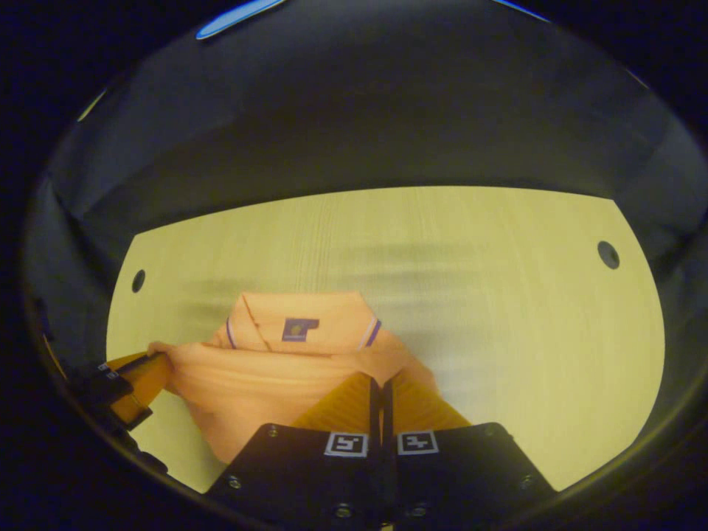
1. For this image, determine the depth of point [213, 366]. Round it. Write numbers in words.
twenty-two centimetres
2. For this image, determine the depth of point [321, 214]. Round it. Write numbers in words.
thirty-four centimetres
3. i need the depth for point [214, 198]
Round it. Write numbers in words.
thirty-five centimetres
